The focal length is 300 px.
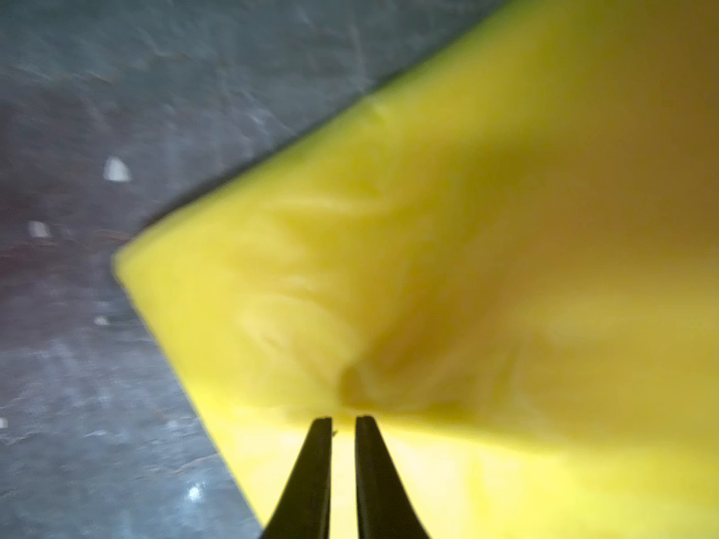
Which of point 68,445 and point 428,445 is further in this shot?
point 68,445

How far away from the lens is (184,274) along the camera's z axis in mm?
111

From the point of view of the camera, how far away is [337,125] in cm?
9.8

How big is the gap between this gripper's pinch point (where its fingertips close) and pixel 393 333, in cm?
3.5

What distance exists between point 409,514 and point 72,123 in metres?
0.160

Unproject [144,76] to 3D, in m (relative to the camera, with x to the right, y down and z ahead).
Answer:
(-0.075, -0.063, 0.100)

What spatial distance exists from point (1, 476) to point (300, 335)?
0.696 ft

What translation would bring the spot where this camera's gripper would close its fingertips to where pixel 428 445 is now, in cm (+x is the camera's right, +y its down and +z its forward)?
(3.0, 1.0, 1.6)

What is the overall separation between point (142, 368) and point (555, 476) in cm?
16.9

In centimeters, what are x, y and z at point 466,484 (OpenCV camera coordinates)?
(3.9, 7.4, 11.5)

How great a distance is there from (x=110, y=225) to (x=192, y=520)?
14.2cm

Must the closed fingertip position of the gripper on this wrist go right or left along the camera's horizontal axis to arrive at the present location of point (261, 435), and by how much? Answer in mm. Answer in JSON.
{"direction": "left", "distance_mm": 35}

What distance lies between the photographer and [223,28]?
0.309ft

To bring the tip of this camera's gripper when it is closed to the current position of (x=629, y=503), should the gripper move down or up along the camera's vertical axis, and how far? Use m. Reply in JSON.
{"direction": "down", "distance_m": 0.024}

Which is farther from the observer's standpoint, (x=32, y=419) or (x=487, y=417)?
(x=32, y=419)

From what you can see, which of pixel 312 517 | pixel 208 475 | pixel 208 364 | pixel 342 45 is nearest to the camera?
pixel 312 517

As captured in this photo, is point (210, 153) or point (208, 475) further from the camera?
point (208, 475)

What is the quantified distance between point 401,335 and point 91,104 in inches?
5.37

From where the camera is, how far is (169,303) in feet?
0.380

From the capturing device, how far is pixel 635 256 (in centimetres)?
9.2

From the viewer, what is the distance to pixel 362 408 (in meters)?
0.109

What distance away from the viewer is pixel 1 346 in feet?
0.449

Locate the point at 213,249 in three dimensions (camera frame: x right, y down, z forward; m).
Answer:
(-0.053, -0.007, 0.106)

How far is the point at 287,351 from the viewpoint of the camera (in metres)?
0.108

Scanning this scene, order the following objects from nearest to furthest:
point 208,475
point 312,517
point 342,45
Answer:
point 312,517
point 342,45
point 208,475

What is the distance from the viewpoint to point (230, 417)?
0.399 ft

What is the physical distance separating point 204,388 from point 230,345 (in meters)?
0.027
